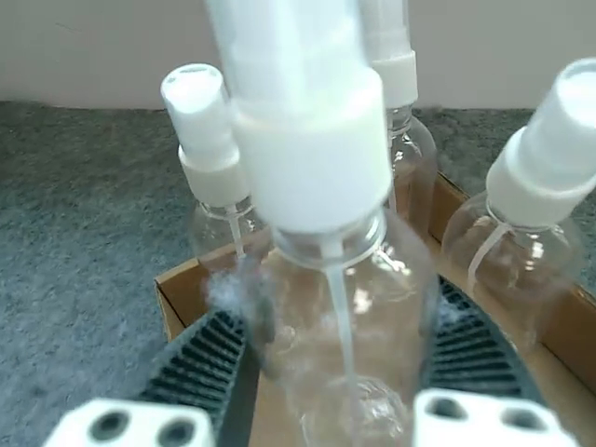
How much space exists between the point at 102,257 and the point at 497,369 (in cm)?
25.2

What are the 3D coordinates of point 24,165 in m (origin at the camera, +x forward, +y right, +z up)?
(0.362, -0.234, 0.049)

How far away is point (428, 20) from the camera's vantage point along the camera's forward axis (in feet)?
0.926

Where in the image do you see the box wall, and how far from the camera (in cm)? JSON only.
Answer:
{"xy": [178, 293], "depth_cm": 20.7}

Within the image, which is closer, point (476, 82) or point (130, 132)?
point (476, 82)

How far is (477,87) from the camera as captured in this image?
1.014 feet

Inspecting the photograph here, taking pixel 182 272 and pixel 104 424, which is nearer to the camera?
pixel 104 424

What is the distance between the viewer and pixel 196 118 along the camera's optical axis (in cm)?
12.2

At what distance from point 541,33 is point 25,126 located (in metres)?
0.443

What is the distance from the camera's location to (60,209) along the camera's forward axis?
0.315 metres

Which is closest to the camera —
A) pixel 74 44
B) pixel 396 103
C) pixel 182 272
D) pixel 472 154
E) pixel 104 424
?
pixel 104 424

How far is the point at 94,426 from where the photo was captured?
0.074 metres

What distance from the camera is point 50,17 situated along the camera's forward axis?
349mm

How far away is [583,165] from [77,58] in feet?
1.322

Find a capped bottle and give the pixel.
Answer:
(345, 280)

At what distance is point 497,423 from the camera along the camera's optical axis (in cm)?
7.2

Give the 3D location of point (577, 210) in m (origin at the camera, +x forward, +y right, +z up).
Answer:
(0.245, 0.163, 0.006)

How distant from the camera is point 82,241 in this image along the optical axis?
0.288 meters
